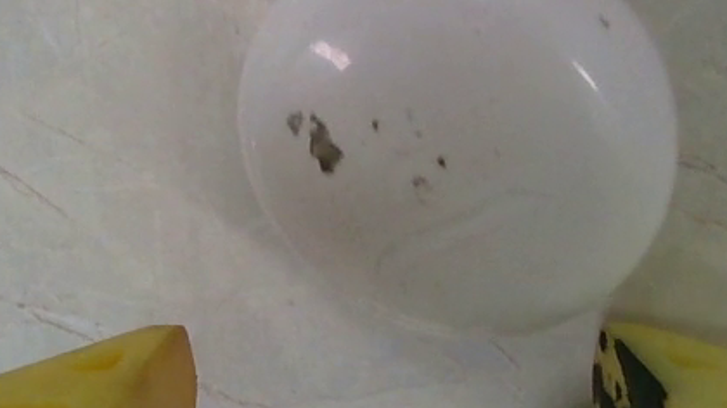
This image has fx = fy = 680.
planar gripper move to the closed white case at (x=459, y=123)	right: 0.6 cm, up: 4.2 cm
